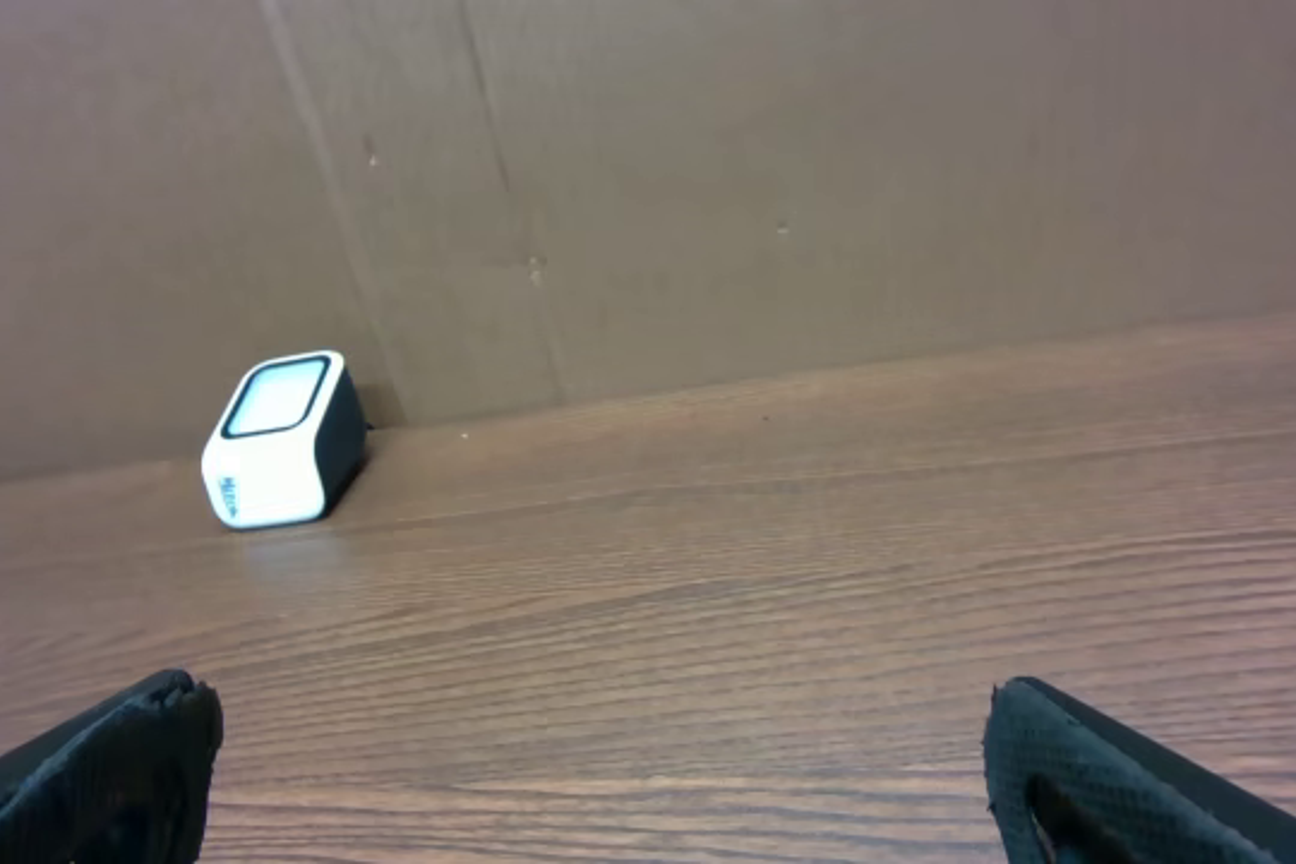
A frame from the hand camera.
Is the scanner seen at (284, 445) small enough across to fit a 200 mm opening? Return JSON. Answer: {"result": true}
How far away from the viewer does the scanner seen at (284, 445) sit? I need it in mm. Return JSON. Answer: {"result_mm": 547}
